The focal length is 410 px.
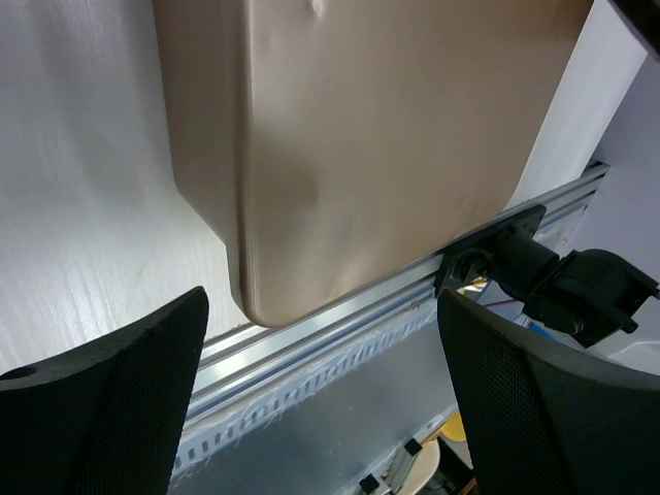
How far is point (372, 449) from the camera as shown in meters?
0.64

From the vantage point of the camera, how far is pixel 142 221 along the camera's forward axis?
18.0cm

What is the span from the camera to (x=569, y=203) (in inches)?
23.64

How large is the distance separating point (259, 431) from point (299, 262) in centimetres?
26.9

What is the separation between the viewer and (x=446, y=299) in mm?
140

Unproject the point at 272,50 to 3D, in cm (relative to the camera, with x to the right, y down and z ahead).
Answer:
(-1.5, -5.0, 10.0)

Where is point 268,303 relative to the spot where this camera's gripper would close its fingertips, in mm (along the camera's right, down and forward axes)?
(-20, 2, 2)

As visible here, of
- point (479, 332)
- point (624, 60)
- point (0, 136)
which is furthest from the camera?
point (624, 60)

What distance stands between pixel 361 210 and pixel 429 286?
29.2 cm

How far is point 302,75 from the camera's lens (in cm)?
10.9

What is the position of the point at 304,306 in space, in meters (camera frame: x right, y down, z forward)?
(-0.011, 0.023, 0.166)

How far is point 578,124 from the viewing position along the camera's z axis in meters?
0.45

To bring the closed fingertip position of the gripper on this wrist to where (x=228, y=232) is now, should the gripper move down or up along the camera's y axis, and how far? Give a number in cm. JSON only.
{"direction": "up", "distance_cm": 2.4}

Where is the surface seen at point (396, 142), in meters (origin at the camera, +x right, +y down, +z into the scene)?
(0.024, -0.039, 0.148)

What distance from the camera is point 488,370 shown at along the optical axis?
10.4 cm

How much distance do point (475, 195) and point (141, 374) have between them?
179 millimetres

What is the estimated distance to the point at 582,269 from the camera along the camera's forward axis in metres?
0.39

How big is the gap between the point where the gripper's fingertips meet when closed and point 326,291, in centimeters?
2.0

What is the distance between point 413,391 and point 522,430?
0.55 meters

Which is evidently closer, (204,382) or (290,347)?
(204,382)

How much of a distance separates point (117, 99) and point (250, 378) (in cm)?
22.1

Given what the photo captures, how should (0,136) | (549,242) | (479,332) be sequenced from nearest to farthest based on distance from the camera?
(479,332)
(0,136)
(549,242)

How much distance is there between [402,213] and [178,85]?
10.1 centimetres

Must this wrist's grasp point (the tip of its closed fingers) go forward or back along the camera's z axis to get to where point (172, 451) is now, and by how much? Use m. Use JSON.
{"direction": "back", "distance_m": 0.035}

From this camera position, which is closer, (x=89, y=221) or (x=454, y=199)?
(x=89, y=221)

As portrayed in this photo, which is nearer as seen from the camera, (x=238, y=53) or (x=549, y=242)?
(x=238, y=53)

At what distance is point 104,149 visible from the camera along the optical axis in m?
0.15
